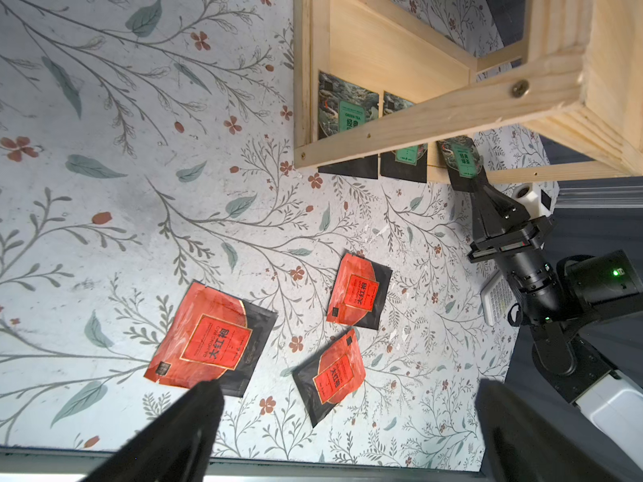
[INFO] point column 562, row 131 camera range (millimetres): 124
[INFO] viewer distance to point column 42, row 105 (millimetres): 190
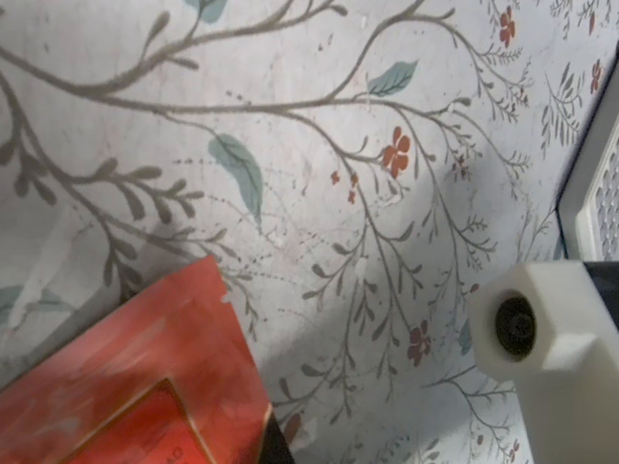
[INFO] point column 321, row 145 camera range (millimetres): 150
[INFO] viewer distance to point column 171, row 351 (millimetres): 108
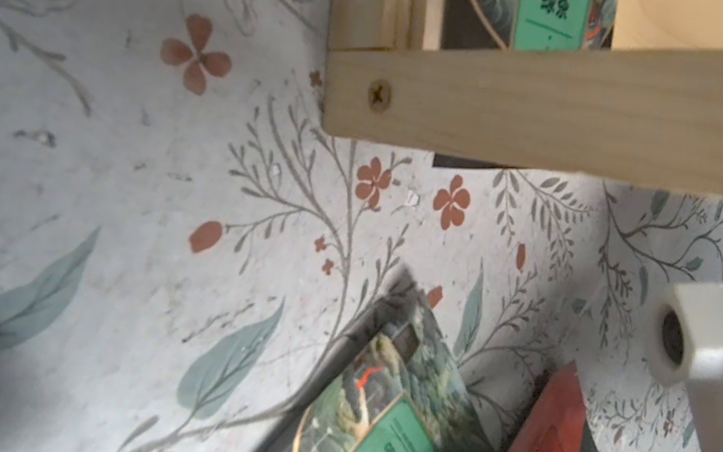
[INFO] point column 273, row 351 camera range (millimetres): 147
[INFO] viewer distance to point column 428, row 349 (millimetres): 189
